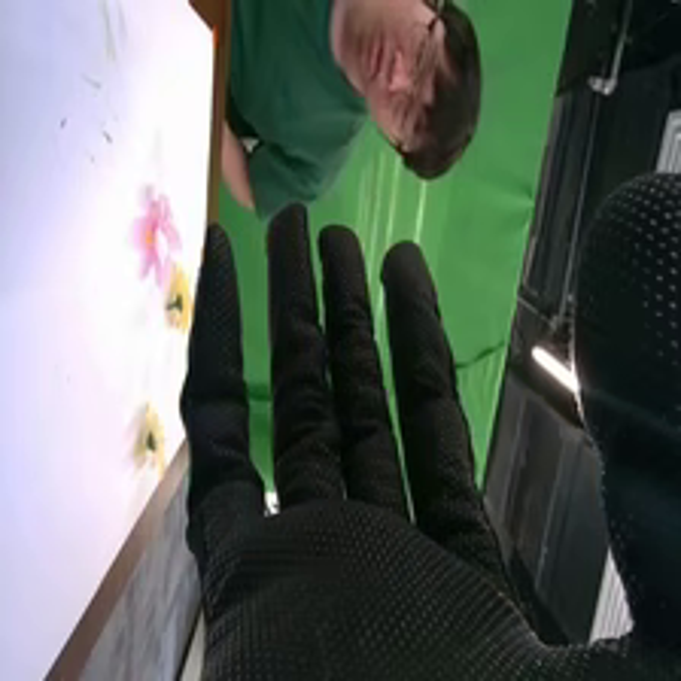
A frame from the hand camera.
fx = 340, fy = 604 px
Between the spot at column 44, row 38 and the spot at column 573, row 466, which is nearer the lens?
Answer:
The spot at column 44, row 38
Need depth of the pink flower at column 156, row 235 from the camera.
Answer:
About 0.33 metres
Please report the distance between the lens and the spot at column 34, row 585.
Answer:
About 0.22 metres
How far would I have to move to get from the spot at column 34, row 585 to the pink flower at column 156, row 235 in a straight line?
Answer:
About 0.19 metres
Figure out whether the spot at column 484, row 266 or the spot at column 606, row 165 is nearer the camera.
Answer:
The spot at column 484, row 266
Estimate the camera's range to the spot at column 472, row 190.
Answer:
About 1.45 metres
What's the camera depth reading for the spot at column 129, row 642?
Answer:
About 1.93 metres
